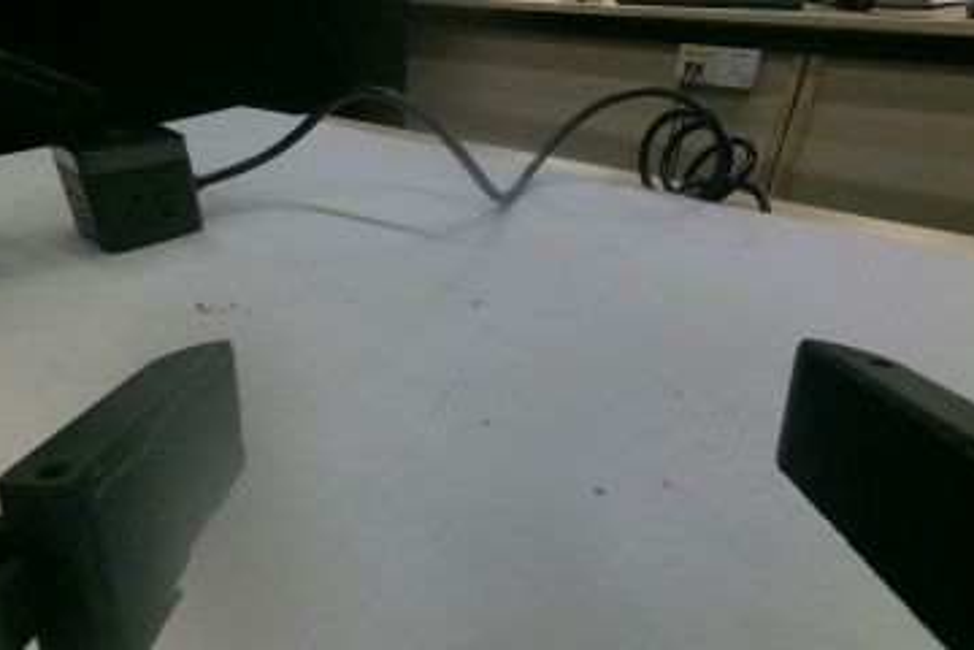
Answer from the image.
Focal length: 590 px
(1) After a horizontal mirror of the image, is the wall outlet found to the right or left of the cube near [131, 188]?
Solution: left
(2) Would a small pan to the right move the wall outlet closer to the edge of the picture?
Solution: no
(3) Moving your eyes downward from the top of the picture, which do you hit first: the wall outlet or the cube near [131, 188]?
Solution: the wall outlet
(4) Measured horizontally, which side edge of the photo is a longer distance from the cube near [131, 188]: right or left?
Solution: right
